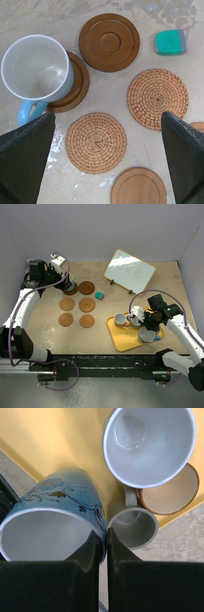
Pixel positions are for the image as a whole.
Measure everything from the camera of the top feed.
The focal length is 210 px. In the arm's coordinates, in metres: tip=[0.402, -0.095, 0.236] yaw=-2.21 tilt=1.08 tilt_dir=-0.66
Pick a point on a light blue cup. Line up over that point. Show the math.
Light blue cup: at (39, 69)
Going straight down, the gripper lands at: (108, 126)
Offset right in the picture ≈ -0.113 m
Offset up in the picture ≈ 0.090 m
Picture right, in the arm's axes = (cos(yaw), sin(yaw)) = (cos(-2.21), sin(-2.21)) = (-0.597, -0.803)
Picture up, in the arm's axes = (-sin(yaw), cos(yaw)) = (0.803, -0.597)
Move = offset right × picture right + offset up × picture up = -0.113 × (-0.597, -0.803) + 0.090 × (0.803, -0.597) = (0.140, 0.037) m
Goal = tip + move = (0.402, -0.095) + (0.140, 0.037) = (0.542, -0.058) m
Distance to move = √(0.140² + 0.037²) = 0.145 m
Lined up to begin with (within 0.02 m)? 0.145 ≥ 0.02, so no
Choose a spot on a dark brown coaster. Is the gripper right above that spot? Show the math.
Dark brown coaster: at (76, 85)
Going straight down, the gripper lands at: (108, 126)
Offset right in the picture ≈ -0.054 m
Offset up in the picture ≈ 0.069 m
Picture right, in the arm's axes = (cos(yaw), sin(yaw)) = (cos(-2.21), sin(-2.21)) = (-0.597, -0.803)
Picture up, in the arm's axes = (-sin(yaw), cos(yaw)) = (0.803, -0.597)
Move = offset right × picture right + offset up × picture up = -0.054 × (-0.597, -0.803) + 0.069 × (0.803, -0.597) = (0.088, 0.002) m
Goal = tip + move = (0.402, -0.095) + (0.088, 0.002) = (0.490, -0.093) m
Distance to move = √(0.088² + 0.002²) = 0.088 m
Lined up (within 0.02 m)? 0.088 ≥ 0.02, so no
